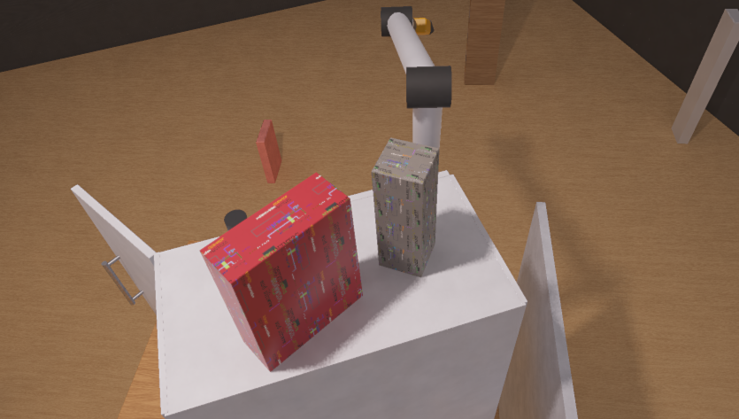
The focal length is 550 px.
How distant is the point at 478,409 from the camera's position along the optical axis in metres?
1.024

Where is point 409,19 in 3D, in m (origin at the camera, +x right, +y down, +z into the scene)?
(0.089, -0.426, 1.228)

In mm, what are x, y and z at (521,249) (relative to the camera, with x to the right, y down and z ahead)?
(715, 187, 2578)

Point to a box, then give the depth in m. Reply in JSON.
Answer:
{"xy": [405, 205], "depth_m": 0.703}

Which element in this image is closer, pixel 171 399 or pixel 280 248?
pixel 280 248

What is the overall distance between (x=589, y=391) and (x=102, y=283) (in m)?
2.195

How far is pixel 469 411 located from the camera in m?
1.017

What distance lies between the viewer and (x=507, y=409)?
1.630 metres

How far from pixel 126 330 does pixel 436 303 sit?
205.1cm

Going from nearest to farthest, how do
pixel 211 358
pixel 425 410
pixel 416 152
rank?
pixel 416 152, pixel 211 358, pixel 425 410

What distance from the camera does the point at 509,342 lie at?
846 millimetres

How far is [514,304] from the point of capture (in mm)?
772

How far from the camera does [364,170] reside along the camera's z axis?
2.992m

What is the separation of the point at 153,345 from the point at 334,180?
1.743m

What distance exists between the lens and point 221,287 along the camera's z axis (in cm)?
63.1

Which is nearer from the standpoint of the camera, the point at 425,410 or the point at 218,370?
the point at 218,370

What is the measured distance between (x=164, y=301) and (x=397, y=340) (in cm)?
35.1

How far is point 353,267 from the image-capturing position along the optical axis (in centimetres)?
73.2
